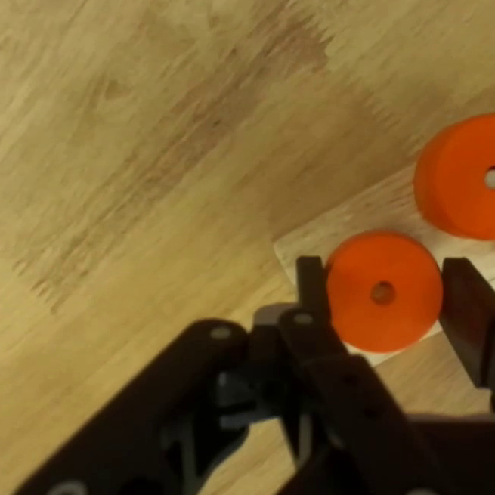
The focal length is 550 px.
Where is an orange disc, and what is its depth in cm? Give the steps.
Pixel: (385, 292)
Endpoints: (376, 231), (394, 350)
Span in the image = √((394 − 376)² + (350 − 231)²) = 120 px
Real span ≈ 3.5 cm
Depth = focal length × real span / span in the image = 550 × 3.5 / 120 = 16.0 cm
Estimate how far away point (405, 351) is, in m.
0.199
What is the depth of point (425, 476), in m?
0.073
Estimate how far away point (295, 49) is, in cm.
18.6
